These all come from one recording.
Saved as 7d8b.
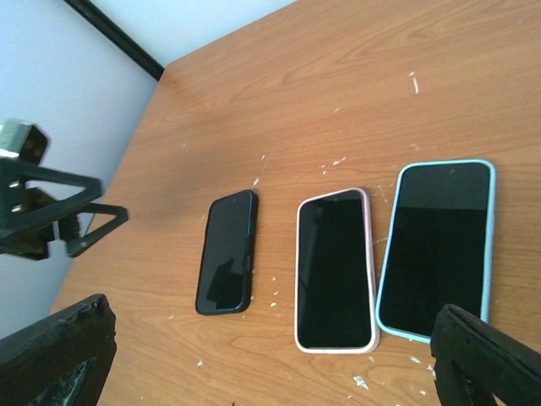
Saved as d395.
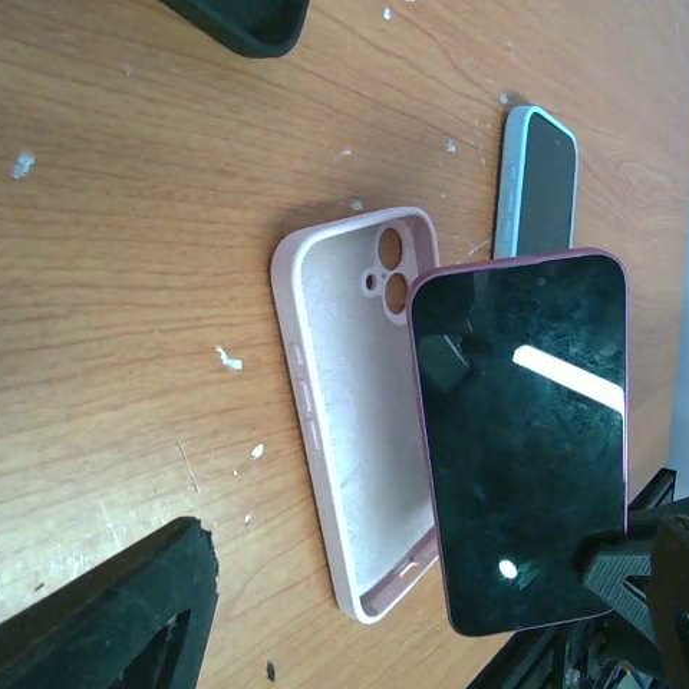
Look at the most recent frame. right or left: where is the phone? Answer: right
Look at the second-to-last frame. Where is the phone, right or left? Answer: right
